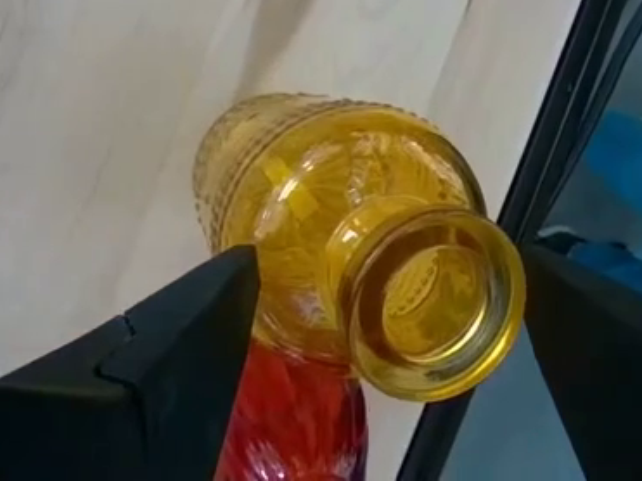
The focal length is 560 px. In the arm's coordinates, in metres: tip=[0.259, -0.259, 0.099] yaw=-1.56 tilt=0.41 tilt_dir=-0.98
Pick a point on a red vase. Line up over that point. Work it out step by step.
Red vase: at (296, 435)
Spot straight below the gripper: (396, 272)
Offset right in the image ≈ -0.010 m
Offset up in the image ≈ -0.056 m
Image right, in the arm's axes = (cos(yaw), sin(yaw)) = (cos(-1.56), sin(-1.56)) = (0.011, -1.000)
Image up, in the arm's axes = (-sin(yaw), cos(yaw)) = (1.000, 0.011)
Move = offset right × image right + offset up × image up = -0.010 × (0.011, -1.000) + (-0.056) × (1.000, 0.011) = (-0.056, 0.009) m
Goal = tip + move = (0.259, -0.259) + (-0.056, 0.009) = (0.203, -0.250) m
Distance to move = √((-0.056)² + 0.009²) = 0.057 m
Lined up before the move (within 0.02 m)? 0.057 ≥ 0.02, so no
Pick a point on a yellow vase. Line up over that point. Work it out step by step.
Yellow vase: at (334, 184)
Spot straight below the gripper: (396, 272)
Offset right in the image ≈ -0.008 m
Offset up in the image ≈ 0.016 m
Image right, in the arm's axes = (cos(yaw), sin(yaw)) = (cos(-1.56), sin(-1.56)) = (0.011, -1.000)
Image up, in the arm's axes = (-sin(yaw), cos(yaw)) = (1.000, 0.011)
Move = offset right × image right + offset up × image up = -0.008 × (0.011, -1.000) + 0.016 × (1.000, 0.011) = (0.016, 0.008) m
Goal = tip + move = (0.259, -0.259) + (0.016, 0.008) = (0.275, -0.251) m
Distance to move = √(0.016² + 0.008²) = 0.018 m
Lined up before the move (within 0.02 m)? 0.018 < 0.02, so yes
